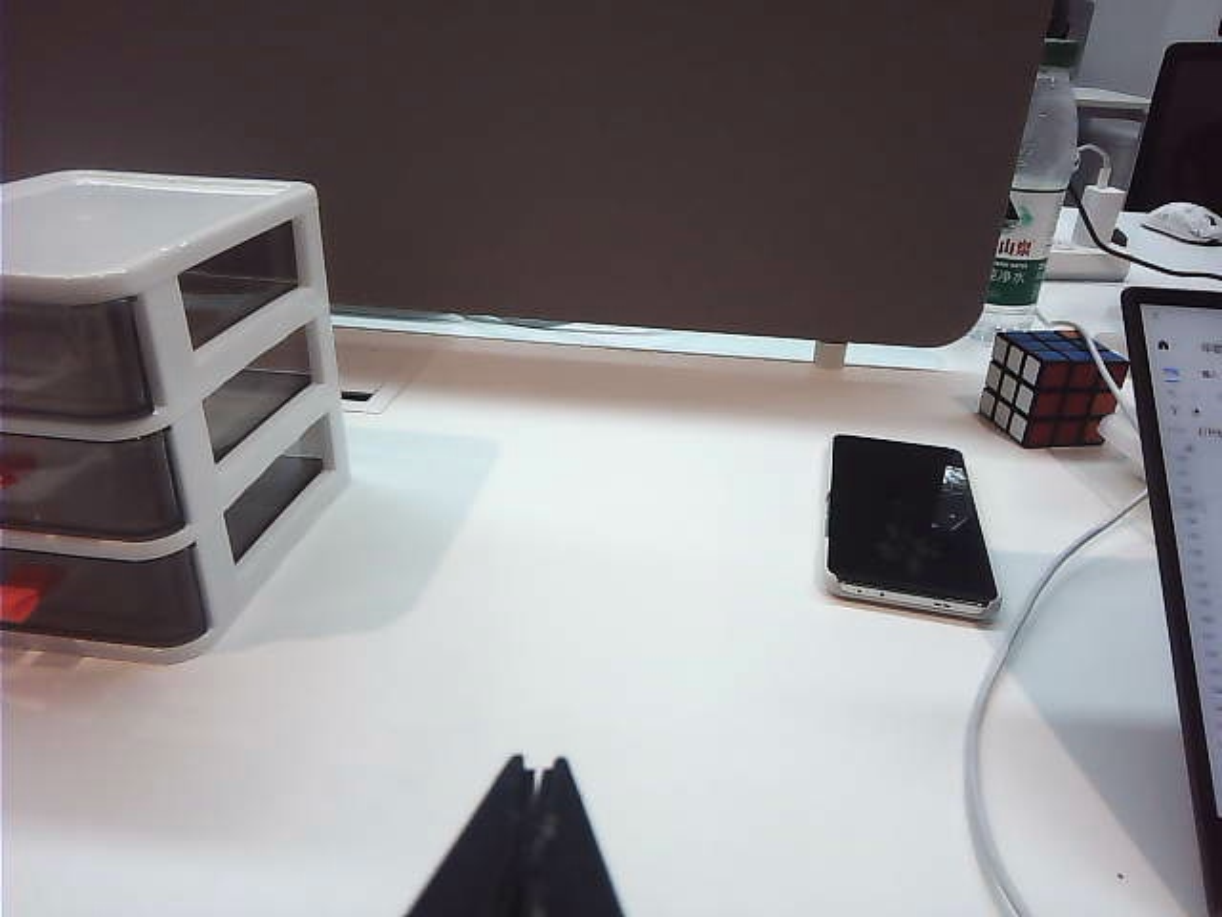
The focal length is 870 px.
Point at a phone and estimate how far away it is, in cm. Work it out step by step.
Pixel: (907, 522)
Edges: (828, 517), (983, 537)
Size in the image = √((983 − 828)² + (537 − 517)²) = 156 px
Actual size ≈ 7.7 cm
Distance = focal length × actual size / size in the image = 870 × 7.7 / 156 = 42.9 cm
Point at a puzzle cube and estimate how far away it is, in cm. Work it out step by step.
Pixel: (1049, 383)
Edges: (1047, 329), (1047, 447)
Size in the image = 447 − 329 = 118 px
Actual size ≈ 7.8 cm
Distance = focal length × actual size / size in the image = 870 × 7.8 / 118 = 57.5 cm
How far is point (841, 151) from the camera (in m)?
0.574
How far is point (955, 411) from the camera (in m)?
0.606
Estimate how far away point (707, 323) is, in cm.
64.7
